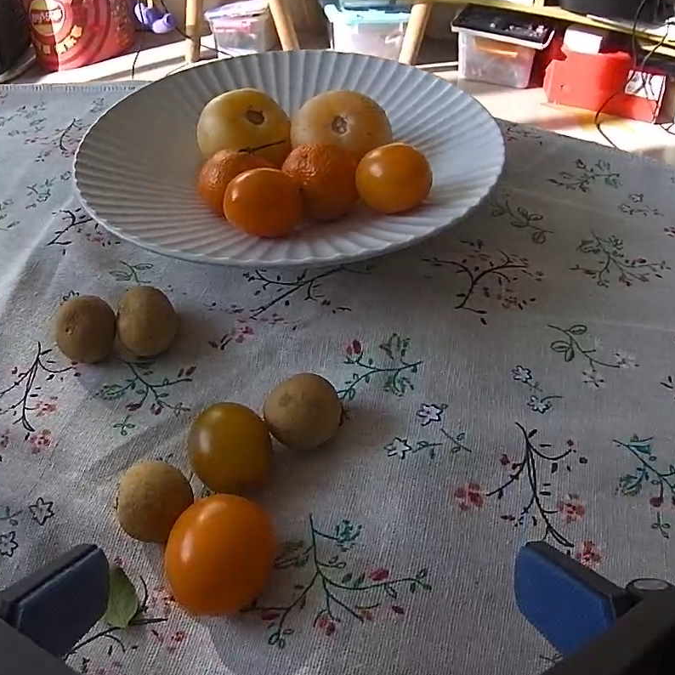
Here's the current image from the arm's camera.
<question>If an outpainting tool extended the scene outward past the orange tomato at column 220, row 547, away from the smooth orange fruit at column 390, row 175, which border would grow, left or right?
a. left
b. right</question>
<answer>a</answer>
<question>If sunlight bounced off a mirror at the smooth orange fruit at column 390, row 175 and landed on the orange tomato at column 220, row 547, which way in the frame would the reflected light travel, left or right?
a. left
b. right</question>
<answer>a</answer>
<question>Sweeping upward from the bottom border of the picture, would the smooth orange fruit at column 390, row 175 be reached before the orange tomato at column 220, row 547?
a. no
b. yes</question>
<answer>a</answer>
